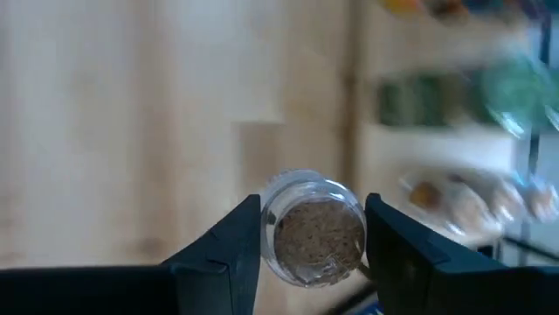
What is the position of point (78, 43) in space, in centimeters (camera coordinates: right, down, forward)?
(-15.7, -8.8, 21.3)

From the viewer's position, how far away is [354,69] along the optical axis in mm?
288

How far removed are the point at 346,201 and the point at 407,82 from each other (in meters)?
0.163

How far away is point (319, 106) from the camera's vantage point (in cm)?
28.2

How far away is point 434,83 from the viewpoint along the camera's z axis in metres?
0.192

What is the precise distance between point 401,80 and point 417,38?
6.5cm

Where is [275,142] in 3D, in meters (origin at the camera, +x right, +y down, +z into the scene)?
(-0.008, -0.016, 0.272)

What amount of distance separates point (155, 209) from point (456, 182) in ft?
0.913

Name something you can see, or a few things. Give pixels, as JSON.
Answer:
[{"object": "small glass spice jar", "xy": [312, 229]}]

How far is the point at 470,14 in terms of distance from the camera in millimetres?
269

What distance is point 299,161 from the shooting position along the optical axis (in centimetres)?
28.3

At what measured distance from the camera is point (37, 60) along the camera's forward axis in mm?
207

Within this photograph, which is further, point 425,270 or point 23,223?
point 23,223

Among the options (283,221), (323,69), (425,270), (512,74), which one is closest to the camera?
(425,270)

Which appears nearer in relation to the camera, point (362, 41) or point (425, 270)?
point (425, 270)

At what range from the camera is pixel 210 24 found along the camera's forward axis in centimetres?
24.0

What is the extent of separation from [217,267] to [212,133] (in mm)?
206

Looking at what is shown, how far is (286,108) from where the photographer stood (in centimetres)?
27.1
